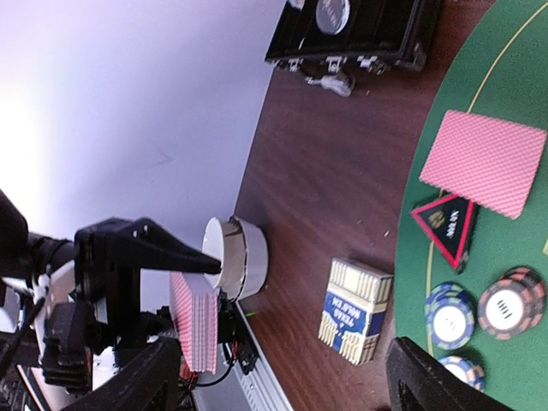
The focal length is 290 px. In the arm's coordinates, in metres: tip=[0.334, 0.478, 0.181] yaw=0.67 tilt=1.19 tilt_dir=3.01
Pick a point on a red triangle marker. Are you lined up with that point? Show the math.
Red triangle marker: pixel (445, 224)
Spot straight below the gripper: (471, 312)
Error right in the image ≈ -0.012 m
Error up in the image ≈ 0.066 m
Image right, in the arm's axes = (cos(yaw), sin(yaw)) = (cos(0.67), sin(0.67)) = (0.784, 0.621)
Image up, in the arm's axes = (-sin(yaw), cos(yaw)) = (-0.621, 0.784)
Move = error right × image right + error up × image up = -0.012 × (0.784, 0.621) + 0.066 × (-0.621, 0.784) = (-0.050, 0.044) m
Goal = tip + move = (0.334, 0.478) + (-0.050, 0.044) = (0.284, 0.522) m
Length of the move = √((-0.050)² + 0.044²) = 0.067 m
Lined up (within 0.02 m)? 0.067 ≥ 0.02, so no
